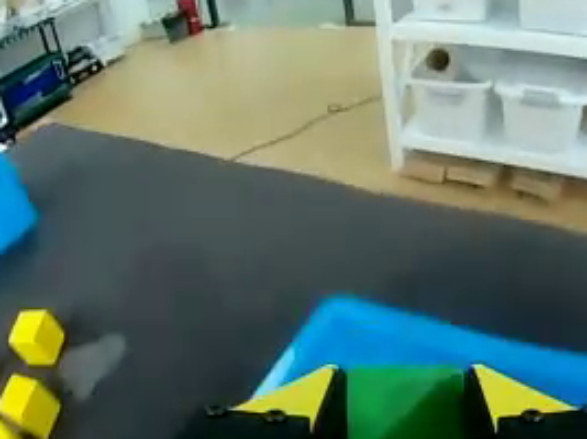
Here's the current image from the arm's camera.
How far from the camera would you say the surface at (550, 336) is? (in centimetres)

23.7 centimetres.

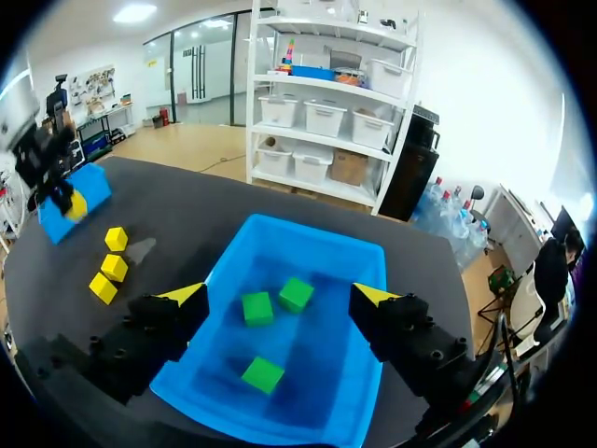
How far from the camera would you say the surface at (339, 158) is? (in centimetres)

144.0 centimetres.

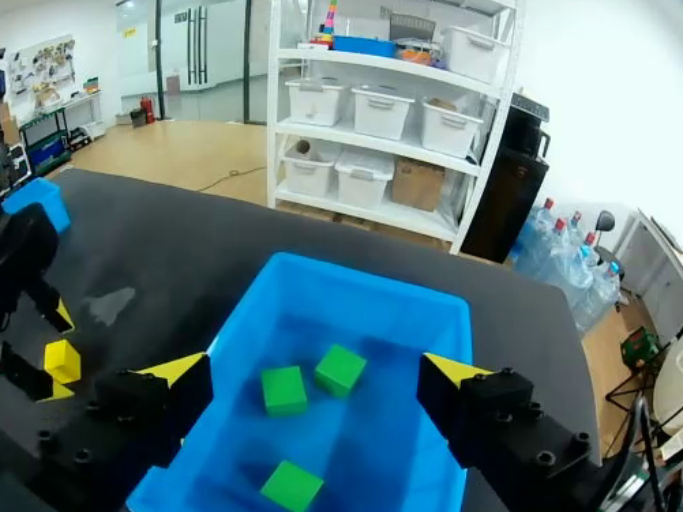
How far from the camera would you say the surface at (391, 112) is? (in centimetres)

119.6 centimetres.

